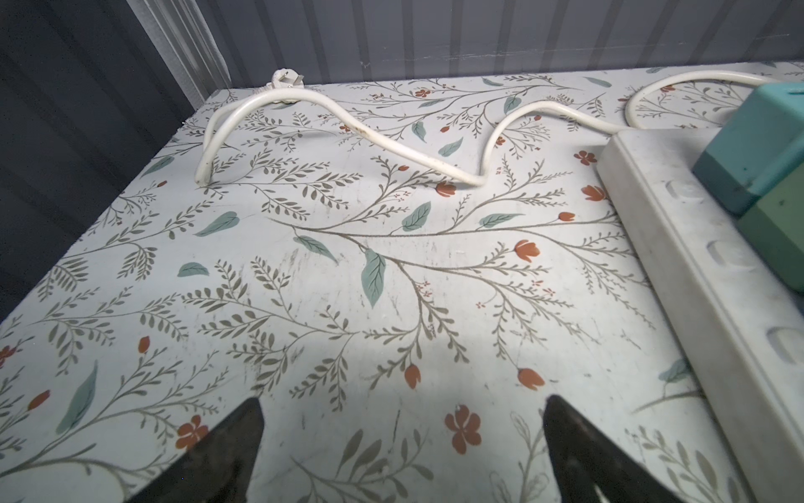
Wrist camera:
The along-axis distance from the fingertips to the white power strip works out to 3 centimeters.
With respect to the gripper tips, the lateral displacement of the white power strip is 14 centimeters to the right.
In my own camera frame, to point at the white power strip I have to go up.
